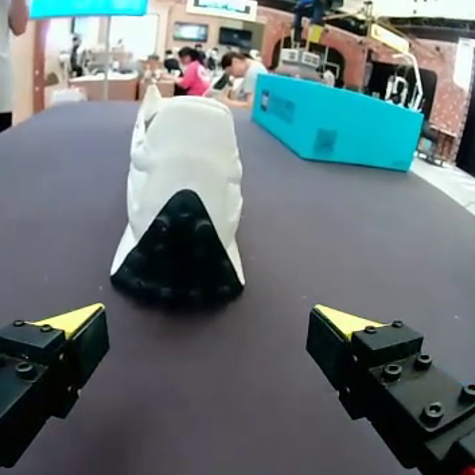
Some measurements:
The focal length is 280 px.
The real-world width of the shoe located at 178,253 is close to 0.07 m.
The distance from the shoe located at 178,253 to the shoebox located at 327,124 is 0.42 m.
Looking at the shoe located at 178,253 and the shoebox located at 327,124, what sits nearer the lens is the shoe.
